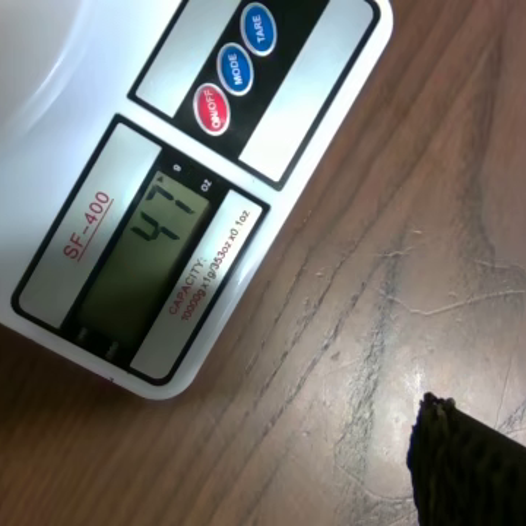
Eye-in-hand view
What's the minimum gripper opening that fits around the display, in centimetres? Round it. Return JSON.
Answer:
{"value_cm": 2}
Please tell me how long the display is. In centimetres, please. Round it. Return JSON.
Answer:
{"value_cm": 5}
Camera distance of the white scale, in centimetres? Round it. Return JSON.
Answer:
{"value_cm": 14}
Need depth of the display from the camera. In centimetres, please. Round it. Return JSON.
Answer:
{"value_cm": 15}
